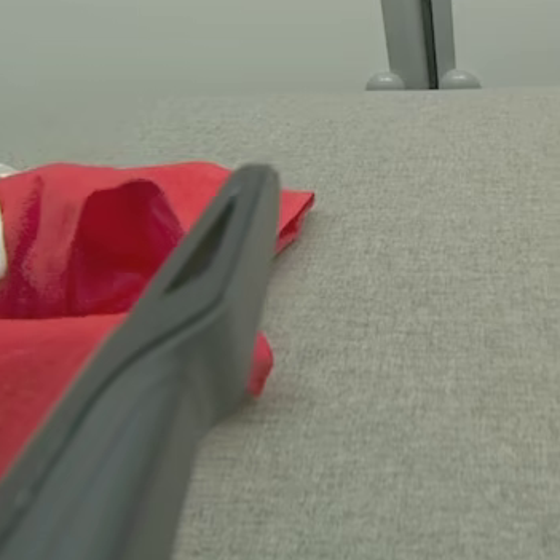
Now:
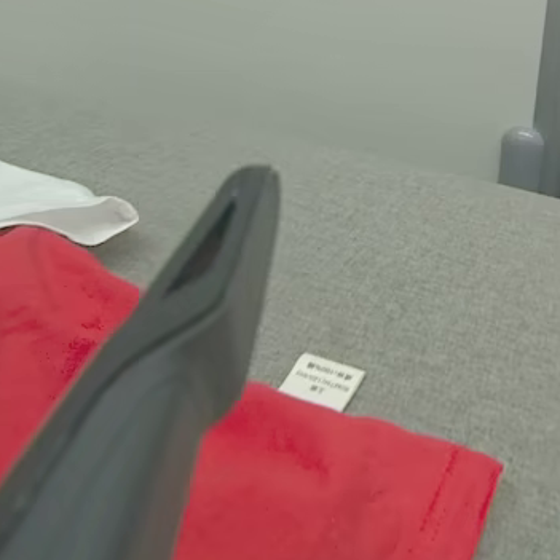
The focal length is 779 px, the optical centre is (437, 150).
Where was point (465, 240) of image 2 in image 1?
[323, 119]
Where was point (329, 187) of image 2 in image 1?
[193, 112]
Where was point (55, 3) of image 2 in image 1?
out of view
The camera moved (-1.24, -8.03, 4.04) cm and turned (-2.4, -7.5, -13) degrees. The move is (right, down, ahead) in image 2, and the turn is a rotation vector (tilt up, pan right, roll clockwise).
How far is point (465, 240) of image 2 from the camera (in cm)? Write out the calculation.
In image 1: (323, 119)
Lens distortion: small
Without the rotation = (323, 119) rotated by (2.4, 7.5, 13) degrees = (438, 74)
Shift in y = 74 - 240 = -166 px
Pixels from centre = 74 - 150 = -76 px
Depth = (focal length · move down - pixels from centre · move ahead) / shift = (779 · (-8.03) - (-76) · 4.04) / (-166) = (-6255.37 - (-307.04)) / (-166) = -5948.33 / (-166) = 35.8 cm
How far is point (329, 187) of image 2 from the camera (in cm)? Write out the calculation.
In image 1: (193, 112)
Lens distortion: small
Without the rotation = (193, 112) rotated by (2.4, 7.5, 13) degrees = (317, 40)
Shift in y = 40 - 187 = -147 px
Pixels from centre = 40 - 150 = -110 px
Depth = (focal length · move down - pixels from centre · move ahead) / shift = (779 · (-8.03) - (-110) · 4.04) / (-147) = (-6255.37 - (-444.4)) / (-147) = -5810.97 / (-147) = 39.5 cm
